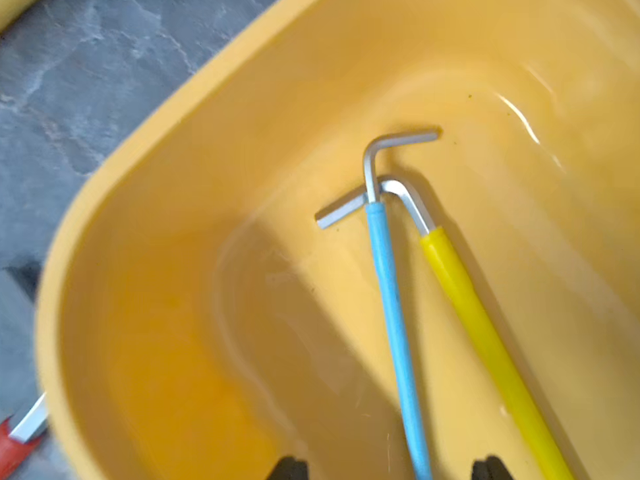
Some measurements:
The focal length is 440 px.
<question>Give the 3D distance separating point (15, 114) and point (312, 440).</question>
<answer>Close to 16.5 centimetres.</answer>
<question>What is the Euclidean distance between point (549, 328) and point (379, 190)?</question>
<answer>Roughly 7.5 centimetres in a straight line.</answer>
<question>Measured from the camera, is point (443, 126) farther than point (15, 114)?</question>
<answer>nope</answer>
<question>So is point (312, 440) further from the camera than 37 centimetres, would you say?</question>
<answer>nope</answer>
<question>how about point (219, 298), is it farther than 9.1 centimetres from the camera</question>
<answer>yep</answer>
